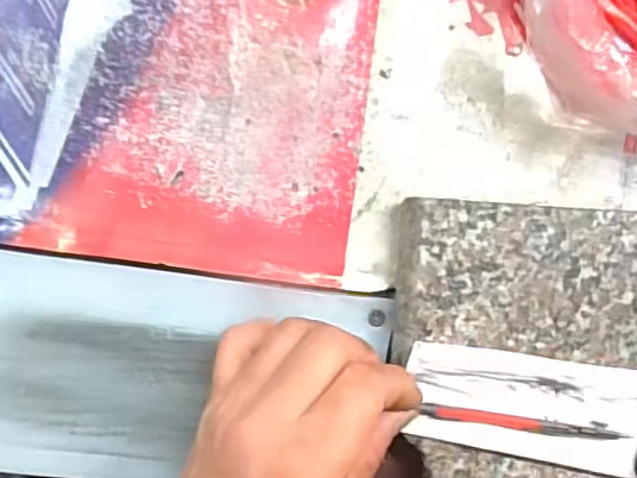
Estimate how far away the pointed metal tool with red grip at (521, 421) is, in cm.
29.1
